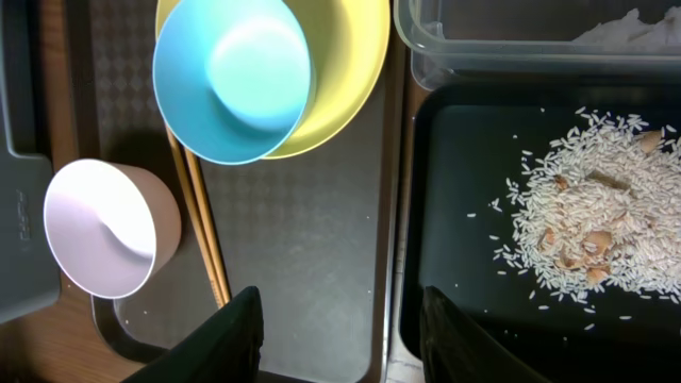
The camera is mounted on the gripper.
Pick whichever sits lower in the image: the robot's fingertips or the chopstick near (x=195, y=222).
the robot's fingertips
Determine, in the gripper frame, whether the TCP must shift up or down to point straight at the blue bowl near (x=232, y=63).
up
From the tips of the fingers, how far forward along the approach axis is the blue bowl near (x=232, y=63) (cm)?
about 22.1 cm
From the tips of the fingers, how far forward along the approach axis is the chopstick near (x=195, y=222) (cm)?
about 19.9 cm
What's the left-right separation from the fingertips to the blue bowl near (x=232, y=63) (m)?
left by 0.086 m
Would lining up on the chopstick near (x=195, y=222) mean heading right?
no
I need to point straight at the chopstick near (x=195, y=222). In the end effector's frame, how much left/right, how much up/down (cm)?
left by 13.0 cm, then down by 8.6 cm
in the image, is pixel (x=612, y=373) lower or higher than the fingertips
lower
